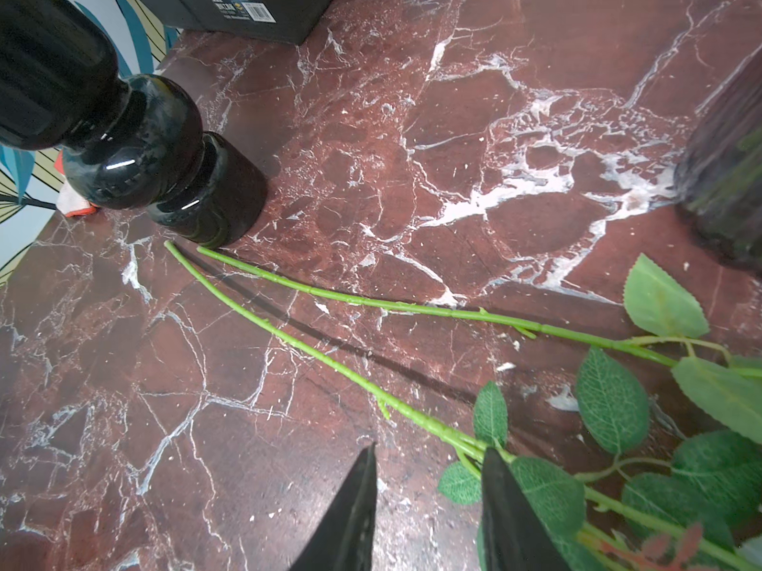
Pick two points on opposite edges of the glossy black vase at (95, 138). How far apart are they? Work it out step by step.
True span ≈ 8.5 cm
Edge pixels: (69, 181), (136, 75)
Span in pixels = √((136 - 69)² + (181 - 75)²) = 125 px
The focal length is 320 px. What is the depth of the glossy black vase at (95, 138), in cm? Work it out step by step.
Distance = focal length × true span / span in pixels = 320 × 8.5 / 125 = 21.8 cm
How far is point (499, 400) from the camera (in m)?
0.168
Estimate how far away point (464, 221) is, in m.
0.240
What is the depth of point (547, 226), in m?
0.220
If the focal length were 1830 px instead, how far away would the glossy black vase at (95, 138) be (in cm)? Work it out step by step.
Distance = focal length × true span / span in pixels = 1830 × 8.5 / 125 = 124.4 cm
